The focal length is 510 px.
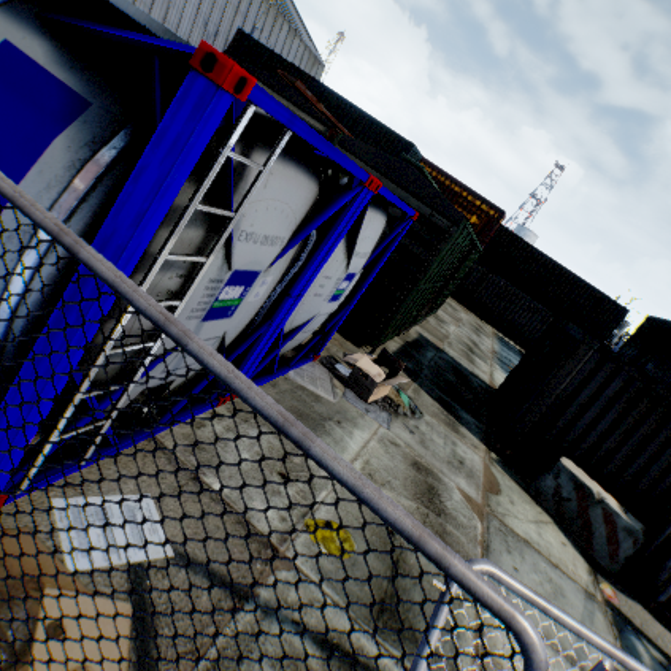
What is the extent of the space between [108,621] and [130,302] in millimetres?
2369

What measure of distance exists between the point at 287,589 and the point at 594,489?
6.89 m

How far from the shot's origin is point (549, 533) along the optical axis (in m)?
8.48

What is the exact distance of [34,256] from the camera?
2839mm

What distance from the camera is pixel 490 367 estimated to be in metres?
19.3

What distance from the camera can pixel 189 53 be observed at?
2.44 meters

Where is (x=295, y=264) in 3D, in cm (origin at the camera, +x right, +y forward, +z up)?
(-41, 533, 77)

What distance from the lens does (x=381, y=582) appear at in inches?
194

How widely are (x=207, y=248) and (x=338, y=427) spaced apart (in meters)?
4.27

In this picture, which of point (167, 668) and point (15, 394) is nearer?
point (15, 394)

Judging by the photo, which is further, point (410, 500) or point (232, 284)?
point (410, 500)

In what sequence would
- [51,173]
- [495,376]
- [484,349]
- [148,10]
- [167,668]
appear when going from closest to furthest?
[51,173] < [167,668] < [495,376] < [484,349] < [148,10]

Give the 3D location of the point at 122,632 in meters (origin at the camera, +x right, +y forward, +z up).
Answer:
(-1.23, 3.18, -1.71)

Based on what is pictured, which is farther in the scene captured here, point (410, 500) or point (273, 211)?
point (410, 500)

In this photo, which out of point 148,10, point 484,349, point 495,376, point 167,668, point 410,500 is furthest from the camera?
point 148,10

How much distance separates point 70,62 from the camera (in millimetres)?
2951

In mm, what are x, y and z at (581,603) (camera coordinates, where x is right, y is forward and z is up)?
(3329, 7033, -3577)

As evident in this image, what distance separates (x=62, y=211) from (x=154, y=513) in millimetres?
2374

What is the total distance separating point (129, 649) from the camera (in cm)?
312

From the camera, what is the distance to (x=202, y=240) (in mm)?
3332

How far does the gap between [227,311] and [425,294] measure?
915 cm

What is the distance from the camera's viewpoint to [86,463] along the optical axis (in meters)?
3.97

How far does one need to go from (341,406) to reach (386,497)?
6260 mm
